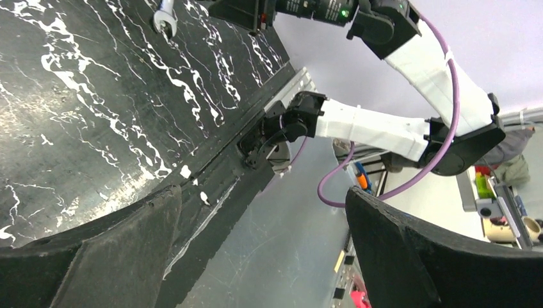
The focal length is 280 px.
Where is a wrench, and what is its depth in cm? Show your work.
Position in the image: (164, 20)
Opposite edges: (153, 18), (174, 18)
Size in the image = 174 - 153 = 21 px
Physical size ≈ 3.6 cm
Distance from the camera = focal length * physical size / size in the image = 280 * 3.6 / 21 = 48.0 cm
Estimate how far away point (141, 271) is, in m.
0.10
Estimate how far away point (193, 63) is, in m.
0.51
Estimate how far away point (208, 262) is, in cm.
46.1
